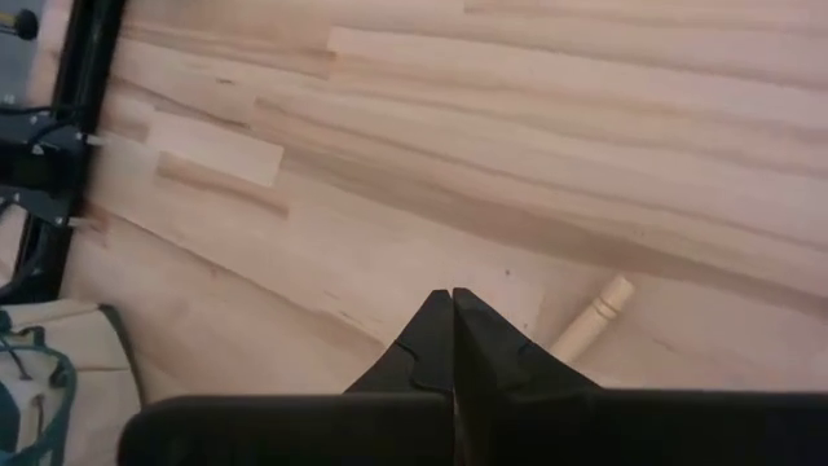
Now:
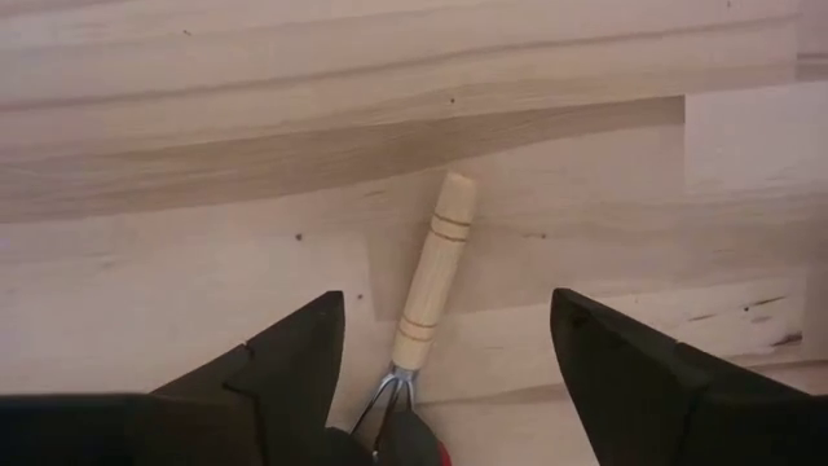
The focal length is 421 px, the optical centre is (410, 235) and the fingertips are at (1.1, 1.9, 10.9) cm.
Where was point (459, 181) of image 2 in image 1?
[624, 284]
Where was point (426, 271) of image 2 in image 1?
[577, 329]
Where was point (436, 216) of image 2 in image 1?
[599, 299]
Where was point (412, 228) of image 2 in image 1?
[577, 298]
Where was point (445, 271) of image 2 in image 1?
[590, 335]
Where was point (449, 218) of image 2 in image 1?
[608, 303]
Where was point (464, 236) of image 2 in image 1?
[612, 318]
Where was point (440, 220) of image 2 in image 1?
[601, 302]
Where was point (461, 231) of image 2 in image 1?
[611, 314]
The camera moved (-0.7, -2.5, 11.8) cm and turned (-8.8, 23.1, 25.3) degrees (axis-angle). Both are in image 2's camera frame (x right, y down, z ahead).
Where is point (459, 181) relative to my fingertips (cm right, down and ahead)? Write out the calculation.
In image 1: (624, 284)
Lens distortion: small
Corrected for the turn = (624, 284) rotated by (8.8, -23.1, -25.3) degrees = (430, 167)
Shift in x = 430 − 459 = -29 px
Pixels from centre = 430 − 410 = 20 px
Depth = (focal length × move right − pixels from centre × move ahead) / shift = (421 × (-0.7) − 20 × 11.8) / (-29) = (-294.7 − 236) / (-29) = -530.7 / (-29) = 18.3 cm
Right of the camera = (x − centre x) × depth / focal length = (459 − 410) × 18.3 / 421 = 2.1 cm
Down from the camera = (y − centre y) × depth / focal length = (181 − 235) × 18.3 / 421 = -2.3 cm
From the fingertips = (right, down, depth) − fingertips = (2.1, -2.3, 18.3) − (1.1, 1.9, 10.9) = (1.0, -4.2, 7.4) cm
Between the fingers? no
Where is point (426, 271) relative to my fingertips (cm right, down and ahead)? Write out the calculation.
In image 1: (577, 329)
Lens distortion: small
Corrected for the turn = (577, 329) rotated by (8.8, -23.1, -25.3) degrees = (411, 222)
Shift in y = 222 − 271 = -49 px
Pixels from centre = 222 − 235 = -13 px
Depth = (focal length × move down − pixels from centre × move ahead) / shift = (421 × (-2.5) − (-13) × 11.8) / (-49) = (-1052.5 − (-153.4)) / (-49) = -899.1 / (-49) = 18.3 cm
Right of the camera = (x − centre x) × depth / focal length = (426 − 410) × 18.3 / 421 = 0.7 cm
Down from the camera = (y − centre y) × depth / focal length = (271 − 235) × 18.3 / 421 = 1.6 cm
From the fingertips = (right, down, depth) − fingertips = (0.7, 1.6, 18.3) − (1.1, 1.9, 10.9) = (-0.4, -0.3, 7.4) cm
Between the fingers? no
